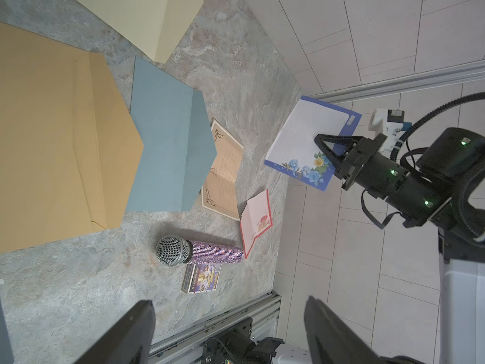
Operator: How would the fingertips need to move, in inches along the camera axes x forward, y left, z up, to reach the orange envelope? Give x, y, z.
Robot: 5.2, 8.6, 4.1
